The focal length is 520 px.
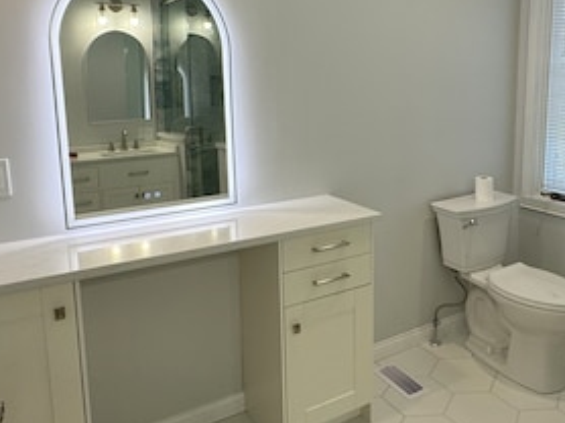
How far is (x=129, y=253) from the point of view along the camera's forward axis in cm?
177

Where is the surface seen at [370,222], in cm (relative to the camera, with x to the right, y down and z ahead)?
(37, 3, 206)

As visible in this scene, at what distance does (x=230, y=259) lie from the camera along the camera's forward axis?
7.47 ft

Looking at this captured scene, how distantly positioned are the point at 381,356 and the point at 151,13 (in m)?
1.94

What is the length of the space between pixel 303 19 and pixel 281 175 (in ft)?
2.23

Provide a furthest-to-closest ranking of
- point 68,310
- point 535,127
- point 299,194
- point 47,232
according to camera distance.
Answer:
point 535,127
point 299,194
point 47,232
point 68,310

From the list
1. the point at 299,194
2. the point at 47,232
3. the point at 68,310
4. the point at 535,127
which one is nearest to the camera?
the point at 68,310

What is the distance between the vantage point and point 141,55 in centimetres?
198

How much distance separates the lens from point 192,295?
2239 millimetres

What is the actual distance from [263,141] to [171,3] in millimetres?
636

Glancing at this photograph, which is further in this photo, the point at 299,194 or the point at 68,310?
the point at 299,194

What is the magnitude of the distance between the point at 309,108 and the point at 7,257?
1227 mm

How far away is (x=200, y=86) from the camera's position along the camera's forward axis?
6.78ft

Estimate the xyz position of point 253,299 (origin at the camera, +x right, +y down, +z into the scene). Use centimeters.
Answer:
(-9, 34, 219)

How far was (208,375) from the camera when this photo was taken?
2.35m

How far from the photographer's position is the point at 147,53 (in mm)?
1979

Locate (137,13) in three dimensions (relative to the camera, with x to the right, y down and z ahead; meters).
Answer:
(-0.51, -0.73, 1.92)

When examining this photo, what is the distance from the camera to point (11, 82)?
5.88 ft

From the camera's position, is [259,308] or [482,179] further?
[482,179]

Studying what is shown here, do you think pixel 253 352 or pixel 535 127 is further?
pixel 535 127

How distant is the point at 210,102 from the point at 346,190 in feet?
2.51

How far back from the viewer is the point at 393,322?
9.02ft

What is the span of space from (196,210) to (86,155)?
17.4 inches
